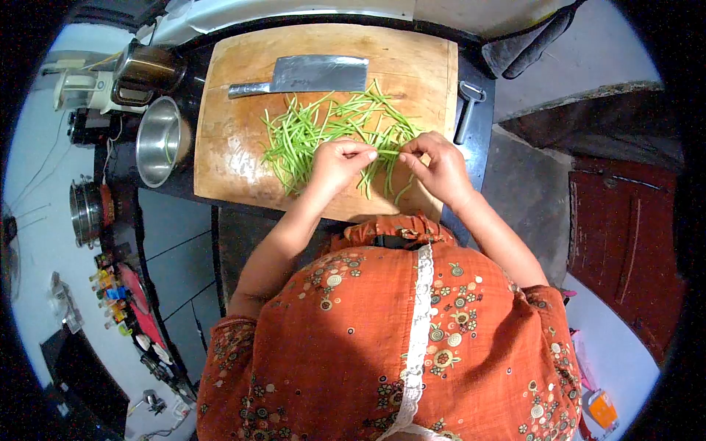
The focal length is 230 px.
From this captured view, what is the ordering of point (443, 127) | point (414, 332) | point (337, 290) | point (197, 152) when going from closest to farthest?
1. point (414, 332)
2. point (337, 290)
3. point (443, 127)
4. point (197, 152)

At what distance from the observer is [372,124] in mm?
428

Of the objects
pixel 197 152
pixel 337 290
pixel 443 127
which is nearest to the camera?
pixel 337 290

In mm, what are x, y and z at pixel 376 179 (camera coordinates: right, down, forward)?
(62, -94, 456)

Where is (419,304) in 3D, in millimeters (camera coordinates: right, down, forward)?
(66, 72, 190)

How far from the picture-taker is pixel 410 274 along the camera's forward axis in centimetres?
21.6

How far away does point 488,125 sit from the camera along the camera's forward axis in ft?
1.366

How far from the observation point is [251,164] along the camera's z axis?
496 mm

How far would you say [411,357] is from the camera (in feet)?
0.508

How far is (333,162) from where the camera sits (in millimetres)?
301

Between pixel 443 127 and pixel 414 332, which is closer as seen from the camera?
pixel 414 332

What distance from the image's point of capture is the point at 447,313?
18.0cm

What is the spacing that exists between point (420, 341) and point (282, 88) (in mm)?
527

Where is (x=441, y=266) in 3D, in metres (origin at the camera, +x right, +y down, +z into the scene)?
(0.096, 0.042, 0.214)

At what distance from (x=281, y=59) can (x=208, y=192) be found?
396 millimetres

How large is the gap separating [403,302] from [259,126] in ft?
1.586

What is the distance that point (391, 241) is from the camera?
31.3 cm

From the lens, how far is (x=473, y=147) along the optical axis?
0.432 meters

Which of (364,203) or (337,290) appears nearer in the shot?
(337,290)

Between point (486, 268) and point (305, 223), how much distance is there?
0.239m

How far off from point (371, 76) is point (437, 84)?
0.466ft

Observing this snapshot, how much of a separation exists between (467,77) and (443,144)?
1.024ft
